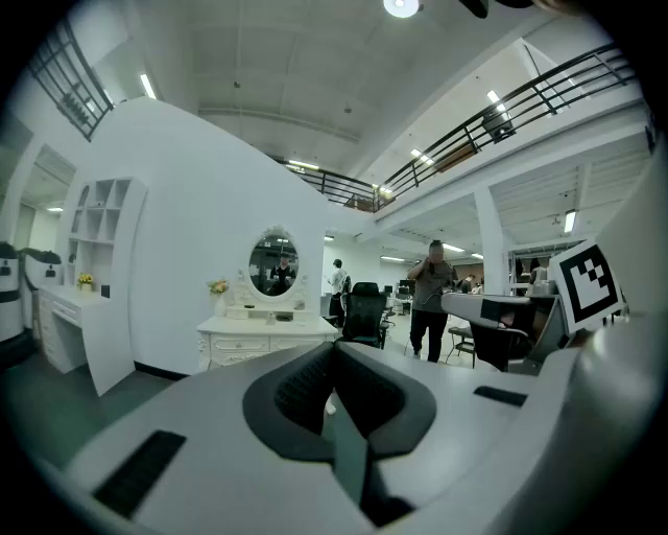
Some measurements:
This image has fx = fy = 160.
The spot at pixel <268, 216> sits 57.7 in from the camera.
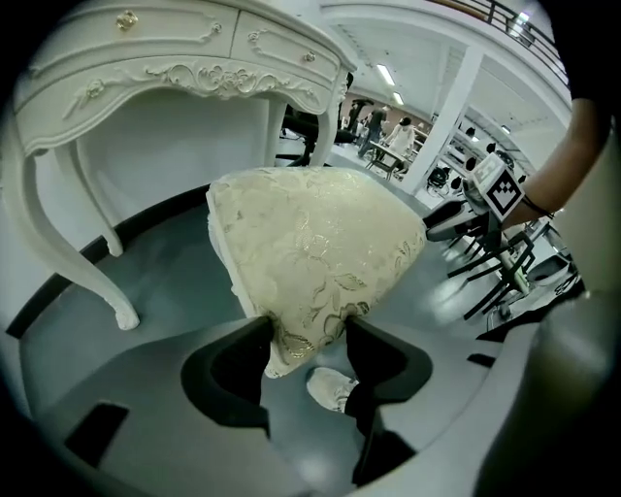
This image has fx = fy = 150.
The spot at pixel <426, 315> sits 27.4 in from the camera.
